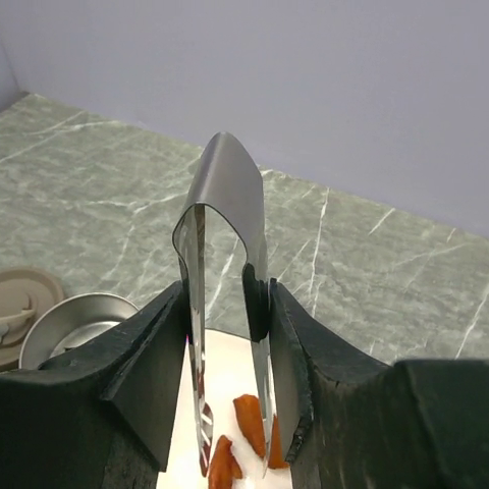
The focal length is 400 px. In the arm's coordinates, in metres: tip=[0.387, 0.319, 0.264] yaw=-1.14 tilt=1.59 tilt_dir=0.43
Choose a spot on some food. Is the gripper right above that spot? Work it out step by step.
Food: pixel (225, 469)
Where the gripper would land: (226, 291)
Gap right in the picture ~ -0.004 m
Gap up in the picture ~ -0.015 m
Picture right, in the arm's axes = (cos(yaw), sin(yaw)) = (cos(-1.14), sin(-1.14)) = (0.418, -0.909)
Picture up, in the arm's axes = (-sin(yaw), cos(yaw)) = (0.909, 0.418)
Move = gap right * picture right + gap up * picture up = -0.004 * (0.418, -0.909) + (-0.015) * (0.909, 0.418) = (-0.015, -0.003) m
New position = tip + move = (0.387, 0.319) + (-0.015, -0.003) = (0.372, 0.316) m
Distance to move = sqrt((-0.015)**2 + (-0.003)**2) = 0.015 m
Lined up (within 0.02 m)? 0.015 < 0.02, so yes
